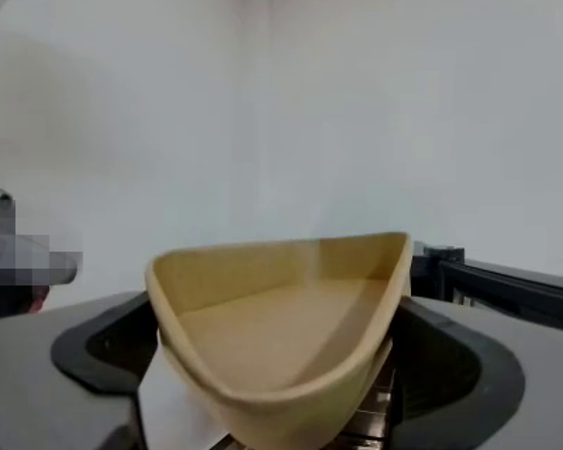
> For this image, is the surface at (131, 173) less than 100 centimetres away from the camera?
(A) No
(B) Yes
(B)
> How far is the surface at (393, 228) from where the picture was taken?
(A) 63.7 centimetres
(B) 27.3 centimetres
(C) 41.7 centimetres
(A)
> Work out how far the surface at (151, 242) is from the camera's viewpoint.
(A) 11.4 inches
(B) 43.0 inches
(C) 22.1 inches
(C)
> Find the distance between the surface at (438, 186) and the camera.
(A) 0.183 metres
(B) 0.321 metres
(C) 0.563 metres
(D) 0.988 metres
(C)
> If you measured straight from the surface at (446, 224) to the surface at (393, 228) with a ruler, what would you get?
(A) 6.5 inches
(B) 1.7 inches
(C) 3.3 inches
(A)
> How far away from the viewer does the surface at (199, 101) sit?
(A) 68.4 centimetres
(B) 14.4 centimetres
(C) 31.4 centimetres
(A)
